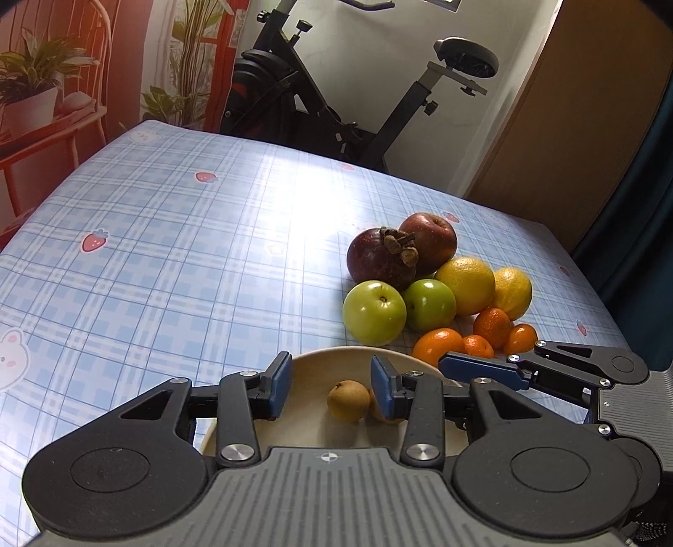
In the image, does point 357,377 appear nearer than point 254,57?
Yes

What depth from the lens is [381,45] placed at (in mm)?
982

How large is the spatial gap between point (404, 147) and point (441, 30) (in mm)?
551

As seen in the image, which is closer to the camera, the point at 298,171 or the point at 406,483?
the point at 406,483

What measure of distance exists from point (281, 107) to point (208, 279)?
99.6cm

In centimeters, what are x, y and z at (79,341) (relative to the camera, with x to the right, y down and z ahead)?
(-17.1, 3.8, 16.3)

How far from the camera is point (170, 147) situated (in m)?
0.373

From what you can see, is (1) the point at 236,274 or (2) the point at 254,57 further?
(2) the point at 254,57

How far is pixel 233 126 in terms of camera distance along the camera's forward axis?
1.087 m

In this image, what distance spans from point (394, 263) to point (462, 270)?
71mm

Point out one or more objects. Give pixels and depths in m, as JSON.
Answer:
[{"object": "red apple", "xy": [433, 239], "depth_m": 0.280}, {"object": "cream plate", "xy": [311, 370], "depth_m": 0.183}, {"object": "exercise bike", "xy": [308, 86], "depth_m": 0.928}, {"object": "mangosteen", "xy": [381, 258], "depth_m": 0.244}, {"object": "blue plaid cloth", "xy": [168, 261], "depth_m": 0.236}]

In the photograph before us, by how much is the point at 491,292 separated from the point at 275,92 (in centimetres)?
102.4

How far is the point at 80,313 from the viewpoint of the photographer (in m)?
0.176

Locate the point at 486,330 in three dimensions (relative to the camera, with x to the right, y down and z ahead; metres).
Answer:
(0.139, 0.039, 0.254)

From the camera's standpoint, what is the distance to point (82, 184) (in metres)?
0.269

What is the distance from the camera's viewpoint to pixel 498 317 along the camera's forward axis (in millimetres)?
254

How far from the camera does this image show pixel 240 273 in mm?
251

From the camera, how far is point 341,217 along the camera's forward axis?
1.157 feet
